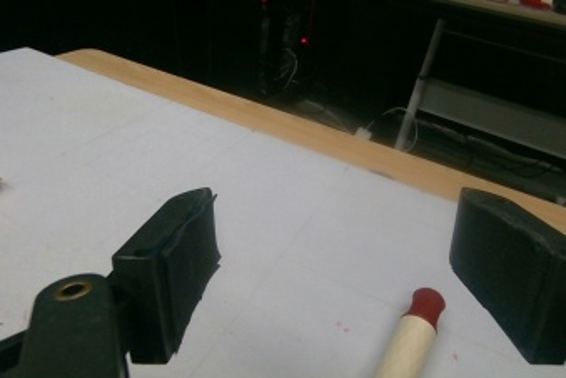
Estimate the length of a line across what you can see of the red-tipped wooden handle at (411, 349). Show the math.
Real span ≈ 2.2 cm
Edges: (391, 341), (428, 357)
Span in pixels = √((428 - 391)² + (357 - 341)²) = 40 px
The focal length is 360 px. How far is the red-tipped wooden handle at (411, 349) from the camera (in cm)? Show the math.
Distance = focal length · real span / span in pixels = 360 · 2.2 / 40 = 19.8 cm
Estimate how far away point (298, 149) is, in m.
0.399
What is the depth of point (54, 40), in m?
1.260
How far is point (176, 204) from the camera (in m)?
0.089
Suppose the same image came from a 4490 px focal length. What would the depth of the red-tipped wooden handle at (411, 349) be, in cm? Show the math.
Distance = focal length · real span / span in pixels = 4490 · 2.2 / 40 = 246.9 cm
